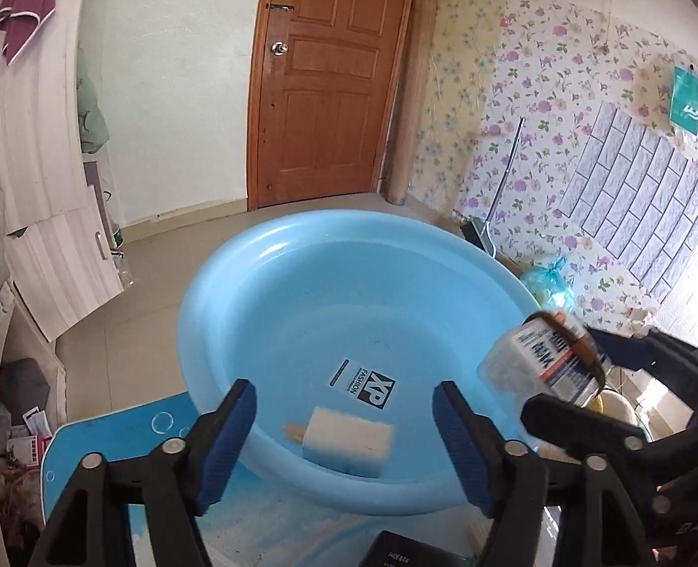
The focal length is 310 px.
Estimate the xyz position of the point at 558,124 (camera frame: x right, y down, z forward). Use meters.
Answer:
(0.927, -0.722, 0.993)

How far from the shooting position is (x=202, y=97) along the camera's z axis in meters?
1.084

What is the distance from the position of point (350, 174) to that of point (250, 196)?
64.2 cm

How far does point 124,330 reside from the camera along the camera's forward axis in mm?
872

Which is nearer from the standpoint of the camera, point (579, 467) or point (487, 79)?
point (579, 467)

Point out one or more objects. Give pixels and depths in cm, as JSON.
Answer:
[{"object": "worktop", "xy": [261, 524], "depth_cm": 14.6}]

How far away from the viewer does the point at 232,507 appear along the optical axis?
0.494 feet

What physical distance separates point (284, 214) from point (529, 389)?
5.264 ft

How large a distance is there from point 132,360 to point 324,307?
0.884 metres

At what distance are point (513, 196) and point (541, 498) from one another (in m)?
1.555

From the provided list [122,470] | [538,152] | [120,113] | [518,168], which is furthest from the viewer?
[518,168]

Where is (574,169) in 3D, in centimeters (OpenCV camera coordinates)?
(98.2, -51.8, 100.7)

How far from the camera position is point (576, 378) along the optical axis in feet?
0.352

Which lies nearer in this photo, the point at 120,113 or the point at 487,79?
the point at 120,113

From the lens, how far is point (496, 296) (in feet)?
0.788

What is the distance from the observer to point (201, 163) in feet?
4.211

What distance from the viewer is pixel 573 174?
1.020 m

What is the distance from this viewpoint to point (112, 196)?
107.6cm
